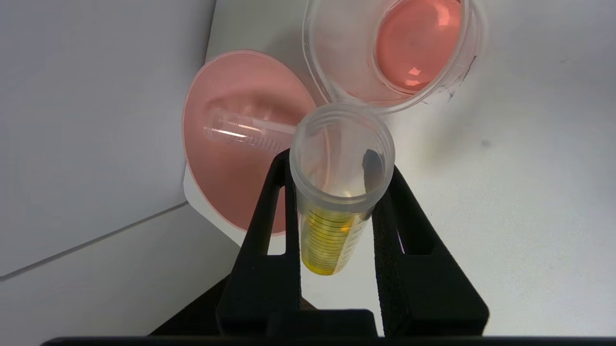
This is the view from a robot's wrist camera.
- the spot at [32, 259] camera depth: 30 cm.
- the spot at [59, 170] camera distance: 27 cm.
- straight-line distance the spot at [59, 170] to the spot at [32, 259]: 10 cm.
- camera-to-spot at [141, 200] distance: 37 cm.
